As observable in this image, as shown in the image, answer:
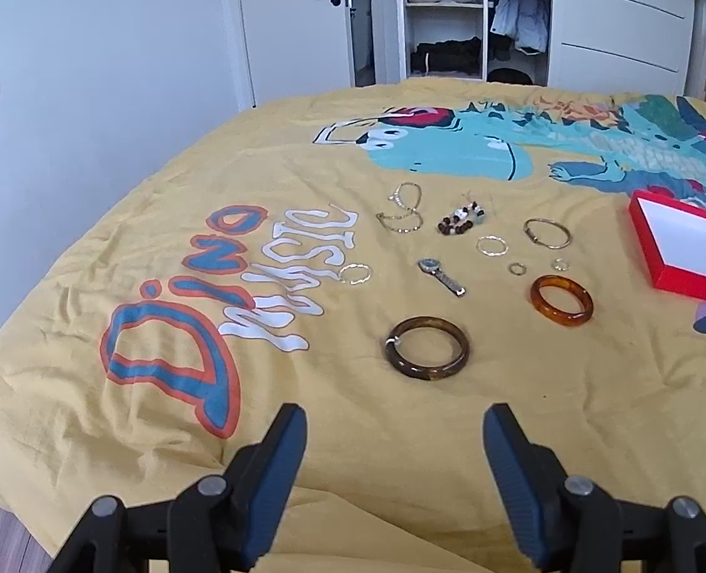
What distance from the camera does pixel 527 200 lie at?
1.810 feet

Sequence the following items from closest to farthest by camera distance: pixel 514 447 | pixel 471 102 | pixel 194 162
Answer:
pixel 514 447
pixel 194 162
pixel 471 102

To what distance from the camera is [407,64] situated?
1.57m

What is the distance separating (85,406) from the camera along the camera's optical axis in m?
0.33

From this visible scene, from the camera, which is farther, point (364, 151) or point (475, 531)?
point (364, 151)

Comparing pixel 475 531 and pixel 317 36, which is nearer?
pixel 475 531

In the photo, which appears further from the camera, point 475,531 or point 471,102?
point 471,102

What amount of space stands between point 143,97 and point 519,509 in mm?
2102

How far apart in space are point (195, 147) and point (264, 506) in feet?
3.73

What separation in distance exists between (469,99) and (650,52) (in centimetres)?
111.3

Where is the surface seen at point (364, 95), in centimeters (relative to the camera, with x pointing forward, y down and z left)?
(118.5, -64.0, -2.6)

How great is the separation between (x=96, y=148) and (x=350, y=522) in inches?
70.93

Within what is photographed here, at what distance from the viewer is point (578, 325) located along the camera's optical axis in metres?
0.35

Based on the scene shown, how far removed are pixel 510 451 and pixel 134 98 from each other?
6.722ft

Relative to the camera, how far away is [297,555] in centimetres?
17.6

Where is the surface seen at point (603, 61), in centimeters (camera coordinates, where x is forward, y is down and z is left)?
(124.2, -104.2, -107.7)

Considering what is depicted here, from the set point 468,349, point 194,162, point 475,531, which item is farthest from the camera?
point 194,162

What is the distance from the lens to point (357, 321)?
15.14 inches

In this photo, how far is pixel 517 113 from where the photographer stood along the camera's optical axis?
0.91m

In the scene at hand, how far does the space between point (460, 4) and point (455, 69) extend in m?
0.34

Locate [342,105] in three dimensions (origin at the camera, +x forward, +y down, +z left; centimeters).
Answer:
(110.3, -55.8, 4.4)

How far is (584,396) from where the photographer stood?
0.28 meters

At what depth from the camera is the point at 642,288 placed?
14.82 inches
